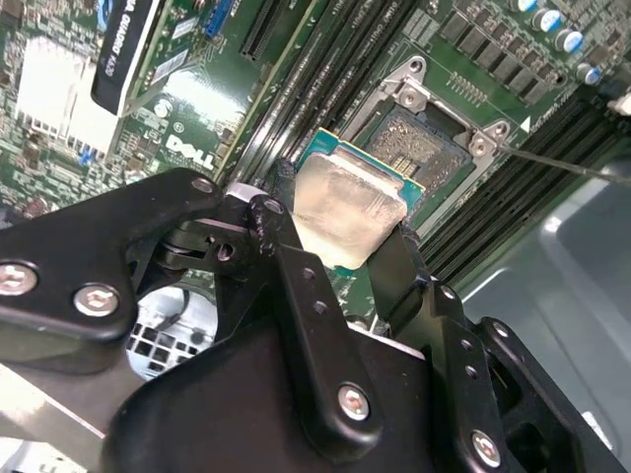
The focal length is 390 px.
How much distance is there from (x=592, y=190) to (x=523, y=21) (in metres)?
0.103

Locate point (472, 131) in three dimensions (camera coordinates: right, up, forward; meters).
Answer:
(0.080, 0.052, 0.195)

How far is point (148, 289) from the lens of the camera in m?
0.093

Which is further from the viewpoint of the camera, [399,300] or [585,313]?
[585,313]

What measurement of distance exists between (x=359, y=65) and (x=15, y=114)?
0.174 m

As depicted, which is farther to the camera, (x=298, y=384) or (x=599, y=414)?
(x=599, y=414)

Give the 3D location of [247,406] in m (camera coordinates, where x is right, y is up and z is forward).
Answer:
(-0.010, -0.027, 0.060)

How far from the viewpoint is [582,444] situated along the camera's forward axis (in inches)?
3.24

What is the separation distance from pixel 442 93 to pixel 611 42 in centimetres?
7.5

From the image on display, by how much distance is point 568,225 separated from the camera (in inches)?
8.54

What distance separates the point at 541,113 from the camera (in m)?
0.192

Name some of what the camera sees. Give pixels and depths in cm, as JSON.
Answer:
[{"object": "chip", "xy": [347, 211], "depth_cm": 14.4}]

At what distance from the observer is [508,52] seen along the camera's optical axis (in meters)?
0.175

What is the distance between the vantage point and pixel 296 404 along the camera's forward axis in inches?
2.52

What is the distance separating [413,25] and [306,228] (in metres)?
0.104

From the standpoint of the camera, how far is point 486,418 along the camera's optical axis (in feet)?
0.243

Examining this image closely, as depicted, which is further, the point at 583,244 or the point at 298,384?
the point at 583,244

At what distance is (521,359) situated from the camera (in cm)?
10.2
